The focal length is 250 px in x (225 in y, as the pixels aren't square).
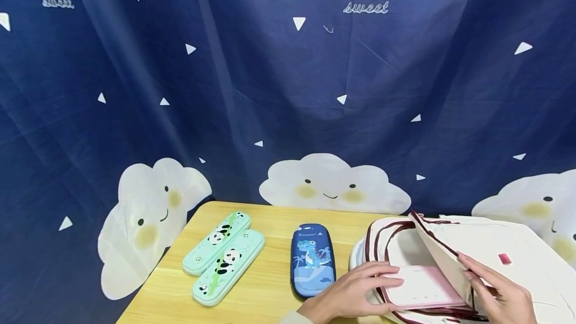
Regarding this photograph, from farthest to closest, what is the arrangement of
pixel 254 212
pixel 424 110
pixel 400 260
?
1. pixel 254 212
2. pixel 400 260
3. pixel 424 110

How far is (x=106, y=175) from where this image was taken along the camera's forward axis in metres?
0.539

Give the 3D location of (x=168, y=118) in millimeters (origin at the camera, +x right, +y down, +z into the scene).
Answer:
(-319, -130, 715)

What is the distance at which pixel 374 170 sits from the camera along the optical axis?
0.661 metres

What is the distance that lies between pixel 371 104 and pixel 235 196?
565mm

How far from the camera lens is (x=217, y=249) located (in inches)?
26.24

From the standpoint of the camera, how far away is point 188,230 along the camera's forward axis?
0.770 meters

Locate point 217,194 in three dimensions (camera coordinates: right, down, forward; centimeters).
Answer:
(-23.8, 12.1, 88.5)

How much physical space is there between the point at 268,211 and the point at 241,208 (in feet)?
0.297

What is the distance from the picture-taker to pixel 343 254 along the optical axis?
634 millimetres

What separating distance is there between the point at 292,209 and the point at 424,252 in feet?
1.342

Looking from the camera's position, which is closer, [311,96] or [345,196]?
[311,96]

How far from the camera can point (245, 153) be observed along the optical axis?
0.715m

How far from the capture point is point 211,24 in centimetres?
50.0

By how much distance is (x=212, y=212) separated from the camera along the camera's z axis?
0.838 metres

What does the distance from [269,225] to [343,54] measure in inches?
22.06

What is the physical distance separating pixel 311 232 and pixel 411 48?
1.733 feet

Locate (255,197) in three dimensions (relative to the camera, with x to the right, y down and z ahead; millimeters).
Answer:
(-108, 133, 853)

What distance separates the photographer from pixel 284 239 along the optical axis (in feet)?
2.381

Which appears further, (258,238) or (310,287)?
(258,238)

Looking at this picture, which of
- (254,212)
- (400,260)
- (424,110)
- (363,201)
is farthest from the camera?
(254,212)

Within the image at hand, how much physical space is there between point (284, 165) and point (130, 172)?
0.364 m
